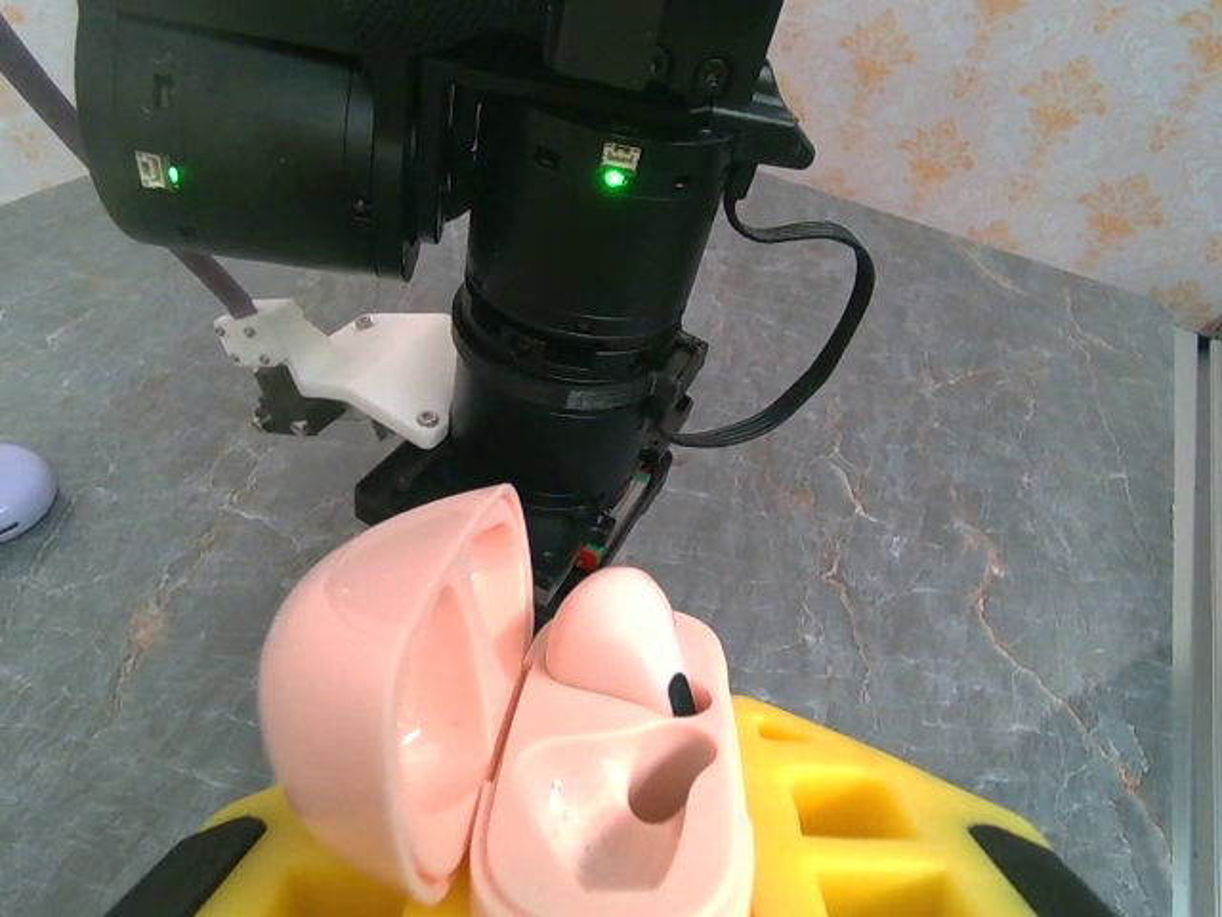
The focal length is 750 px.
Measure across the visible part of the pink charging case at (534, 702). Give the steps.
True span ≈ 4.2 cm
Opposite edges: (260, 702), (730, 702)
Span in the image = 730 − 260 = 470 px
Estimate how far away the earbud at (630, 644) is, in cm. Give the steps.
True span ≈ 1.3 cm
Opposite edges: (615, 696), (650, 579)
Span in the image = √((650 − 615)² + (696 − 579)²) = 122 px
Depth = focal length × true span / span in the image = 750 × 1.3 / 122 = 8.0 cm
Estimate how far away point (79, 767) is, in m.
0.25
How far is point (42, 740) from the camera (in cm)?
25.1
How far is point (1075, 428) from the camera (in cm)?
42.6
